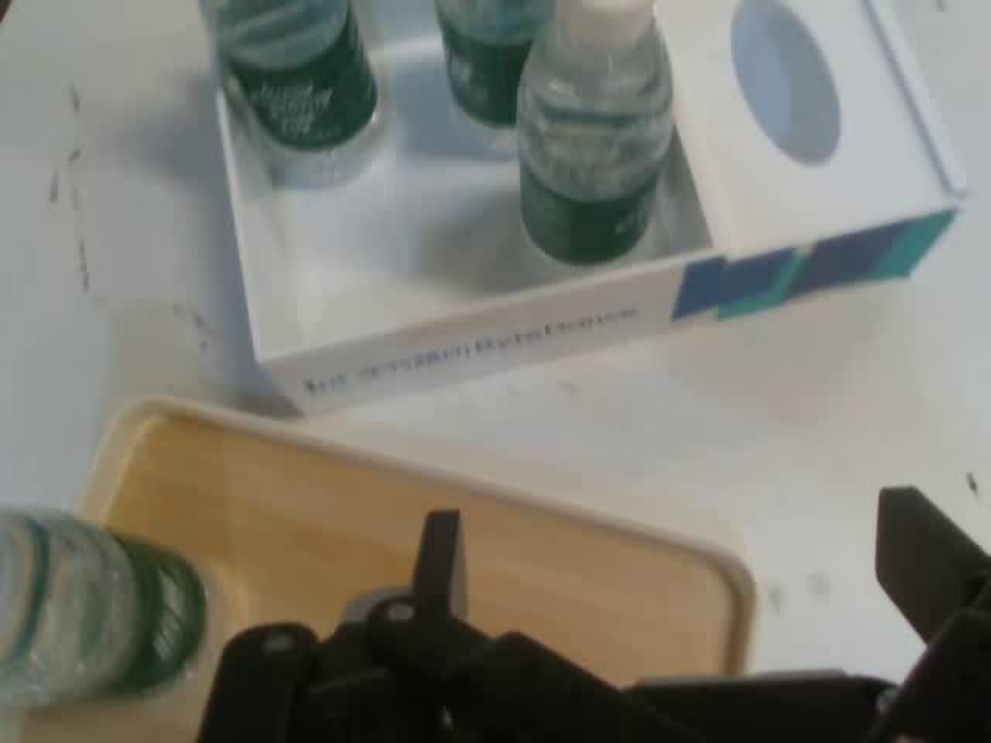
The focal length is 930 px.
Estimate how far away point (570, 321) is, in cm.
40.8
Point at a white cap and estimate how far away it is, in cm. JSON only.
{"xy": [600, 23], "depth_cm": 30.4}
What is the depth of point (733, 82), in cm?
40.6
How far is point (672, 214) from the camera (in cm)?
42.3
